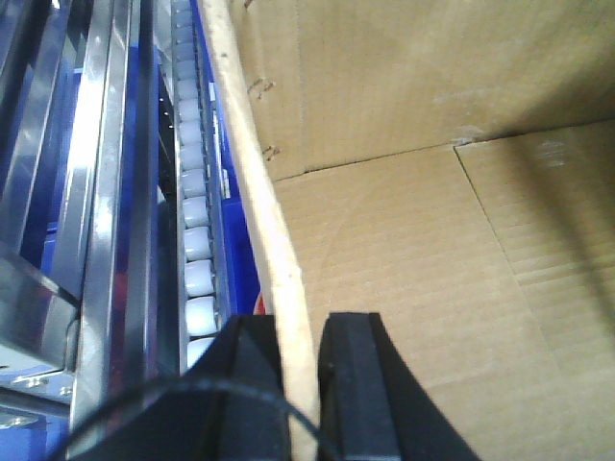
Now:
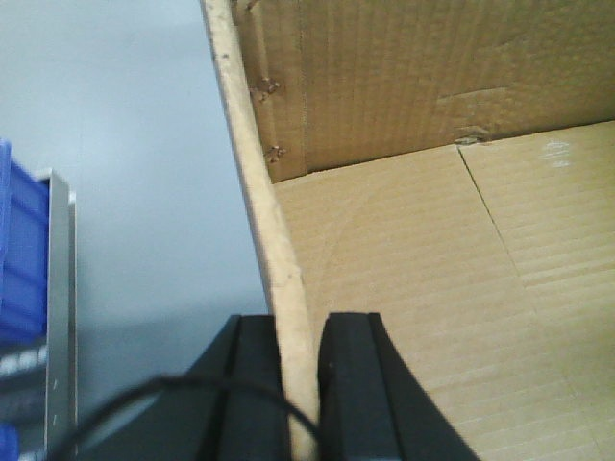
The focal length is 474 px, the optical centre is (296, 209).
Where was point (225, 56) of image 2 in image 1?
[223, 55]
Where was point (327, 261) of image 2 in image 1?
[323, 260]
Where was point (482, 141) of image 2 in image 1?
[478, 141]
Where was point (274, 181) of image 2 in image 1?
[272, 181]
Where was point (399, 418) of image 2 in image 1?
on the gripper
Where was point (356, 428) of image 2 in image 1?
on the gripper
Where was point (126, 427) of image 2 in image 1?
on the gripper
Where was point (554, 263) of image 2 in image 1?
[550, 262]
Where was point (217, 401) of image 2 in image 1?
on the gripper
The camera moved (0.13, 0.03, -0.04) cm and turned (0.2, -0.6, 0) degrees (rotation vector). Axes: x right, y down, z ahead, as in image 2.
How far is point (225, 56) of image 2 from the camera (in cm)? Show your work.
Same point in image 1: (223, 55)
Lens distortion: small
Corrected for the turn = (223, 55) rotated by (-0.2, 0.6, 0) degrees = (228, 57)
Parallax in x = 228 - 225 = 3 px, too small to triangulate
Depth by eye ~ 13.8 cm
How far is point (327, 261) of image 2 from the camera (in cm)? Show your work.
Same point in image 1: (323, 260)
Lens distortion: small
Corrected for the turn = (323, 260) rotated by (-0.2, 0.6, 0) degrees = (328, 262)
Parallax in x = 328 - 327 = 1 px, too small to triangulate
Depth by eye ~ 30.8 cm
